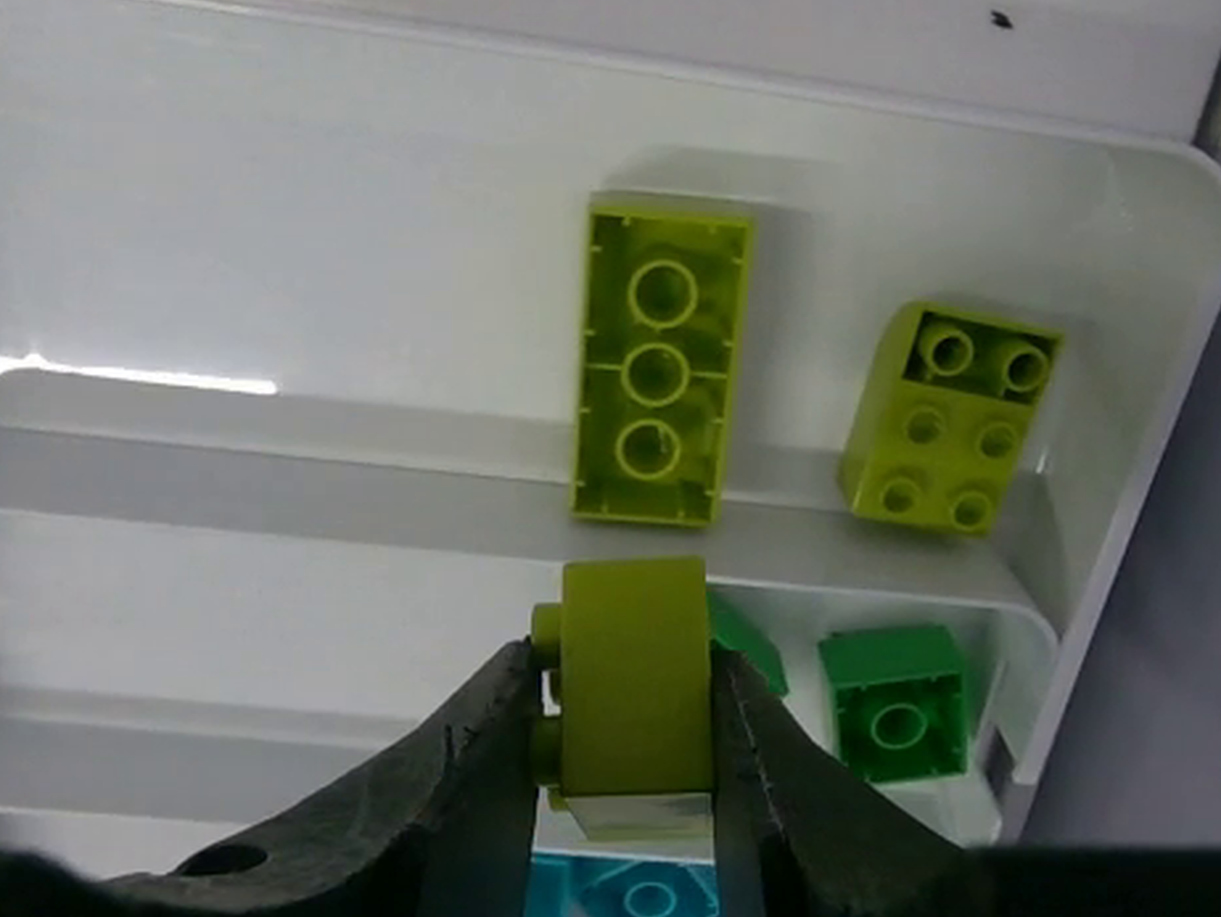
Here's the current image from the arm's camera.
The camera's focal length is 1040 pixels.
Sanity check: how long is the lime green lego at (669, 260) really in inches? Leave out the unit.

2.6

will need to grip the lime green lego at (669, 260), how wide is it
Report lengths in inches. Leave out the unit.

1.2

Could you estimate how far the lime green lego at (669, 260) is from the camera in inches? Leave out the unit.

7.8

